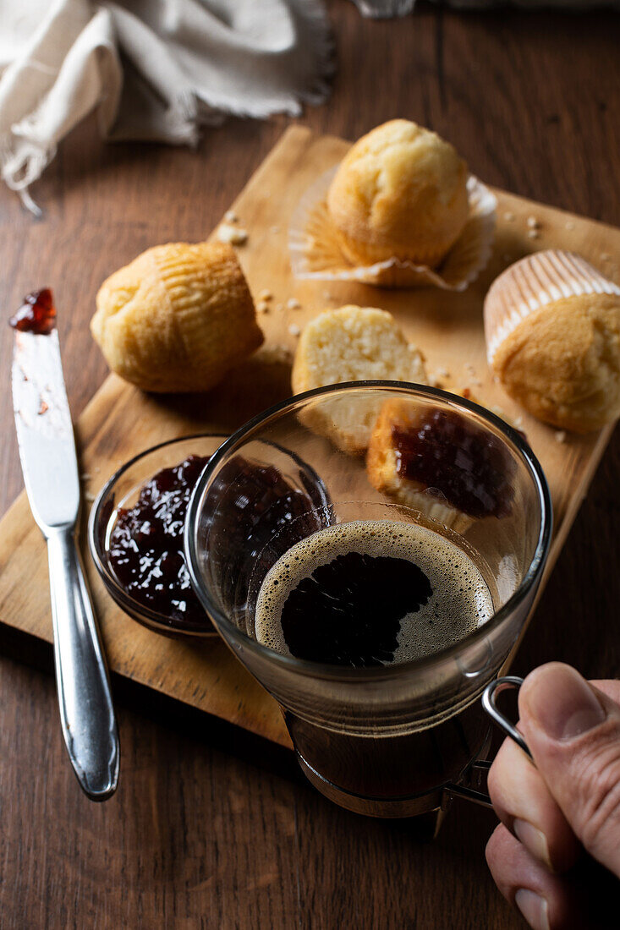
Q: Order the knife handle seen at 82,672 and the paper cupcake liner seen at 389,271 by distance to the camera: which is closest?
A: The knife handle.
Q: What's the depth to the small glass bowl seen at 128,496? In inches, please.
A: Approximately 17 inches.
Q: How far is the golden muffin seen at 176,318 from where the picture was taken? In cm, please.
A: Approximately 43 centimetres.
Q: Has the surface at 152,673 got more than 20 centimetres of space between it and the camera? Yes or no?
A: Yes.
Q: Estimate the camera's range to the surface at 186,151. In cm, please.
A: Approximately 56 centimetres.
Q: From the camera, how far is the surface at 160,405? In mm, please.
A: Approximately 462 millimetres.
